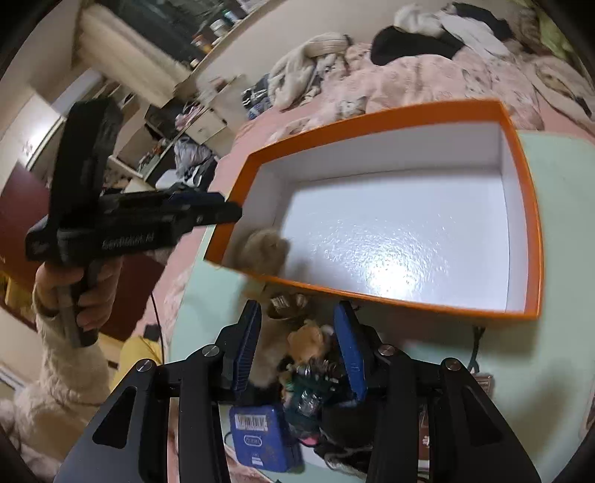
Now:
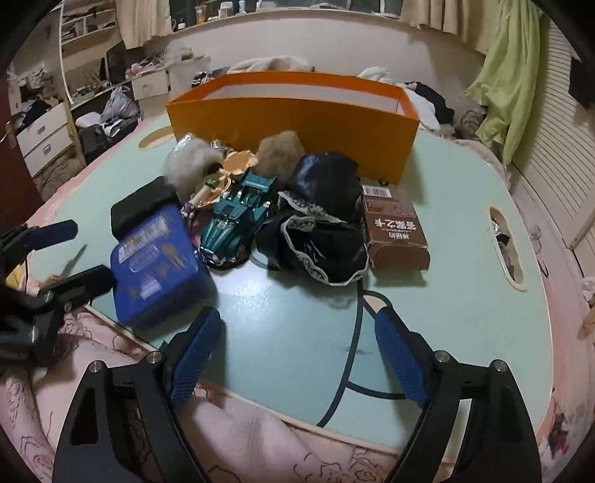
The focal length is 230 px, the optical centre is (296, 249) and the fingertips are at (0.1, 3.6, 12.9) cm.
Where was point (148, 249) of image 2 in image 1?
[255, 435]
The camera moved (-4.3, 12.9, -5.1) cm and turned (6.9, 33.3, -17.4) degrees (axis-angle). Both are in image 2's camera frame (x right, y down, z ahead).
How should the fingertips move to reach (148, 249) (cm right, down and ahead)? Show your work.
In image 1: (255, 435)
Lens distortion: too large to triangulate
Estimated depth ≈ 11.8 cm
Right of the camera ≈ -8.9 cm
Down from the camera ≈ 0.0 cm
Offset = (right, down, depth) - fingertips = (-8.9, 0.0, 11.8) - (0.1, 3.6, 12.9) = (-9.0, -3.6, -1.1) cm
Would the fingertips close on that exact spot? no
